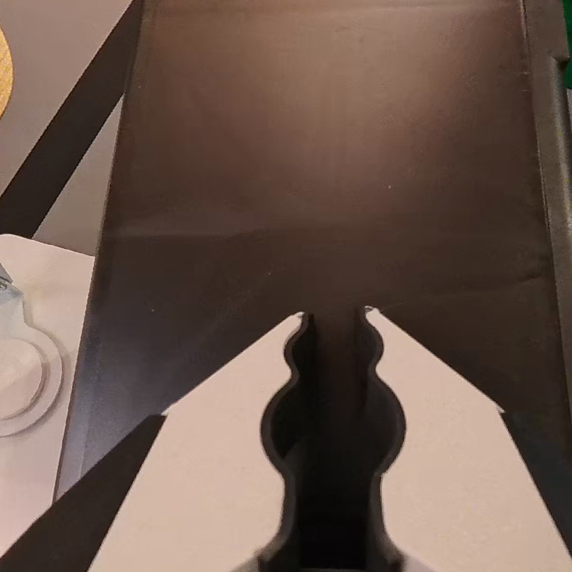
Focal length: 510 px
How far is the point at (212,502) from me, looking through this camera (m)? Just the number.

0.07

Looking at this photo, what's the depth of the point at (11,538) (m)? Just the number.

0.34

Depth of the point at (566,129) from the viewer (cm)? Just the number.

17

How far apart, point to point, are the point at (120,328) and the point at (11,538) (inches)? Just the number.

11

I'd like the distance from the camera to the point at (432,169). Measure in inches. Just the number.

7

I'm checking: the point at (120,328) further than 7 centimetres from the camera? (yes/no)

yes

